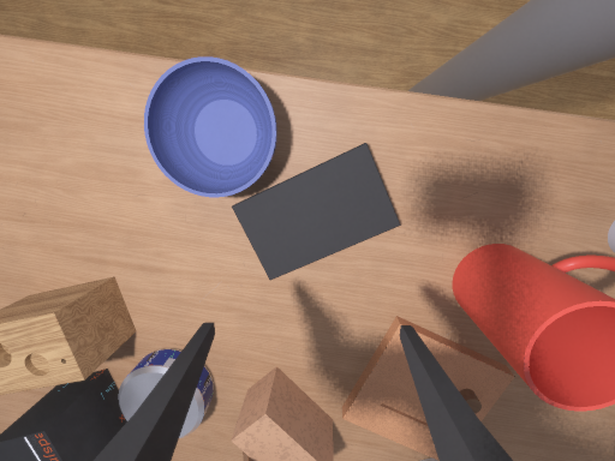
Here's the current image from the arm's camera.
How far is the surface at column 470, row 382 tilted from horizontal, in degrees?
1
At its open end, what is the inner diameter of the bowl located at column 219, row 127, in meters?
0.09
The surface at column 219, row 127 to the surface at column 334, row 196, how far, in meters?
0.11
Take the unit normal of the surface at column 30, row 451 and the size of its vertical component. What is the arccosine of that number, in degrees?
0
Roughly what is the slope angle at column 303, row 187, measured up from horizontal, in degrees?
0
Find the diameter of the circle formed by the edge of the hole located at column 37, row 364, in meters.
0.02
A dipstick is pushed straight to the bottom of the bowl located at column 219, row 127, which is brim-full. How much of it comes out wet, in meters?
0.04
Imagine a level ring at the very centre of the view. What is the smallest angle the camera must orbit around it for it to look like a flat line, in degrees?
76
